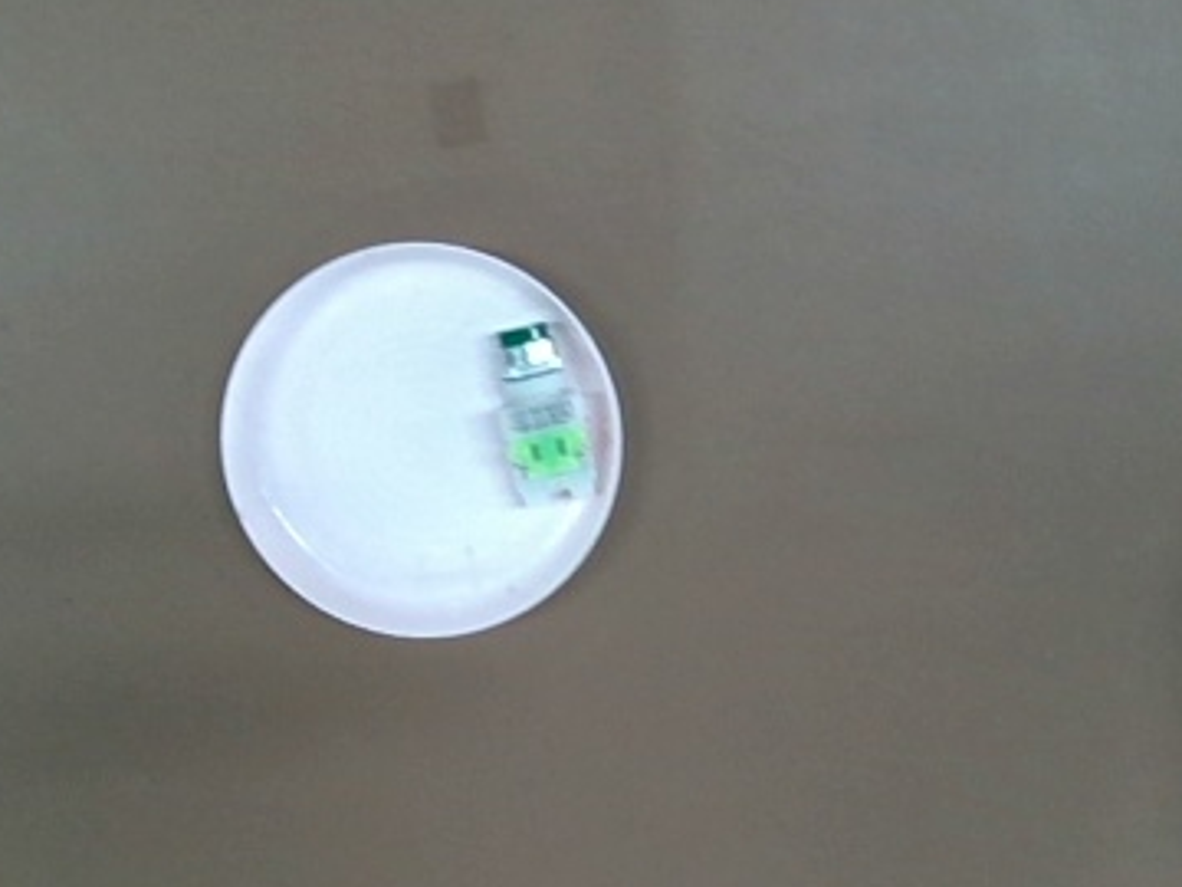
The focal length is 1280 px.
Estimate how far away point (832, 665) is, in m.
0.618
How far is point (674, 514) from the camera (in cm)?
60.9
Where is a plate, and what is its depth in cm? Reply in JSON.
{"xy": [366, 448], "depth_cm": 60.3}
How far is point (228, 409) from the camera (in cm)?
59.0
